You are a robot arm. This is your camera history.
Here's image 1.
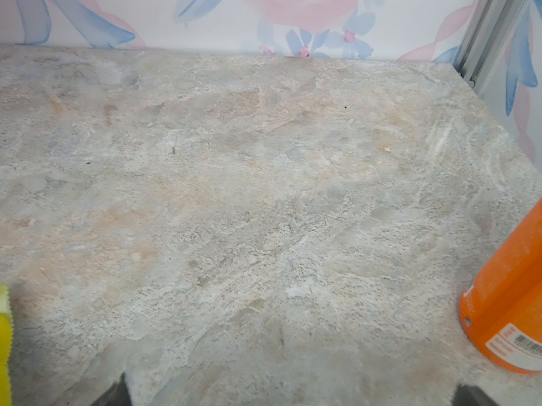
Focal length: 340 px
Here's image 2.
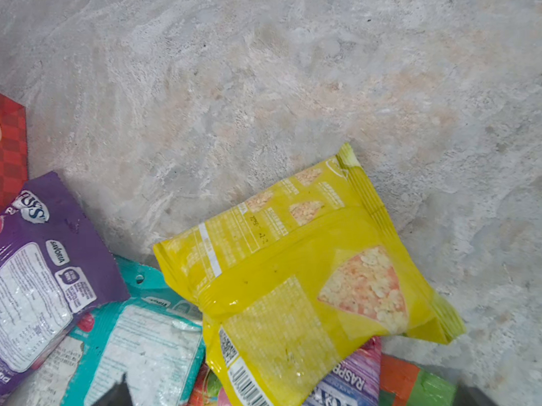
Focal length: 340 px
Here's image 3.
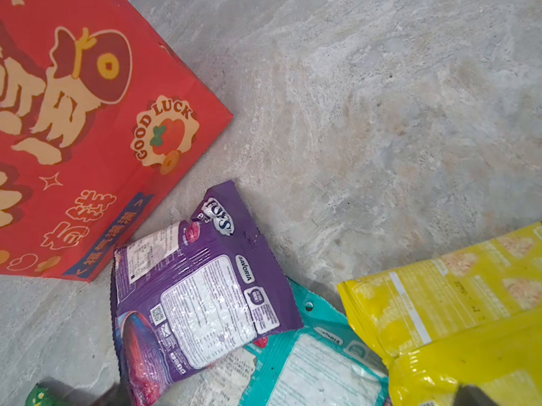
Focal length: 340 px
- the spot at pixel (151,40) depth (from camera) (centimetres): 23.8
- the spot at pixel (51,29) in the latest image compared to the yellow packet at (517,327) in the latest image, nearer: yellow packet at (517,327) in the latest image
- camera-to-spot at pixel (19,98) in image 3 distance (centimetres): 20.6
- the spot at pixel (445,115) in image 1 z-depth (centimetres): 32.5
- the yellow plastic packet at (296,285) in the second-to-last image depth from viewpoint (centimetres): 16.3
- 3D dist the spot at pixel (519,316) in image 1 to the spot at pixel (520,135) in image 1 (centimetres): 29.0
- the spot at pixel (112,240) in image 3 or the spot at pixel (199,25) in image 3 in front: spot at pixel (112,240) in image 3
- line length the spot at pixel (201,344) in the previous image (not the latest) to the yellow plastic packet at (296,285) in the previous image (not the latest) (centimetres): 7.8
